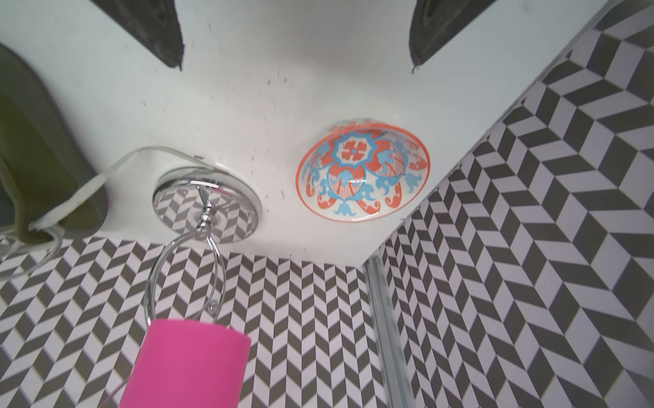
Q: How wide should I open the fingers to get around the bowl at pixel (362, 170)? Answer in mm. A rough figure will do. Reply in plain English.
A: The breadth of the bowl at pixel (362, 170) is about 124 mm.
